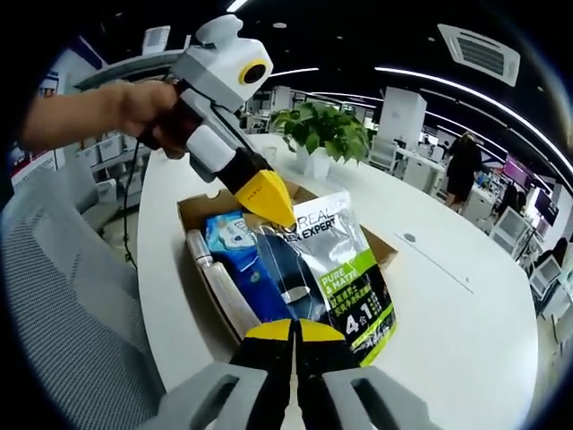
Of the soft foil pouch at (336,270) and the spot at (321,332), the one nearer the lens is the spot at (321,332).
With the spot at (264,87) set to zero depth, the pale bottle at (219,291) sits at -500 centimetres.
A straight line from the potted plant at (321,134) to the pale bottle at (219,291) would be 59 centimetres long.
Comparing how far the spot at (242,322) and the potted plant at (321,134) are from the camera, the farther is the potted plant at (321,134).
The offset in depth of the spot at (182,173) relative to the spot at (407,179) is -198 centimetres.
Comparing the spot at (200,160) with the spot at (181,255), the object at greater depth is the spot at (181,255).
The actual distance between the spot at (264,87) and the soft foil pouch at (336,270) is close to 722 centimetres.
